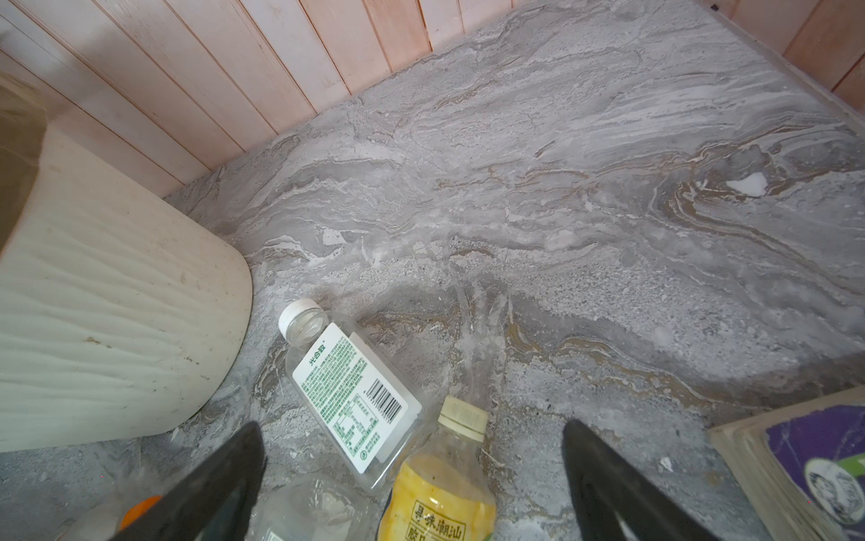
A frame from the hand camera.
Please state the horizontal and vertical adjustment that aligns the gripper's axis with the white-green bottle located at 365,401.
Move 1.2 inches to the left and 3.6 inches down.
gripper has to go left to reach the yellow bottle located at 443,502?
No.
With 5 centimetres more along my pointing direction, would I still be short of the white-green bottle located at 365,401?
Yes.
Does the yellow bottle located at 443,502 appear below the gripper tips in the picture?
Yes.
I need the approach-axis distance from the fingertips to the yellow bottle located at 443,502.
About 1.1 inches.
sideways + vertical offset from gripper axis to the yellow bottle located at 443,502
The in-plane displacement from the gripper axis to the yellow bottle located at 443,502 amounts to 0.7 inches to the right and 3.6 inches down.
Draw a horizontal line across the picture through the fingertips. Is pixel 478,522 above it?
No.
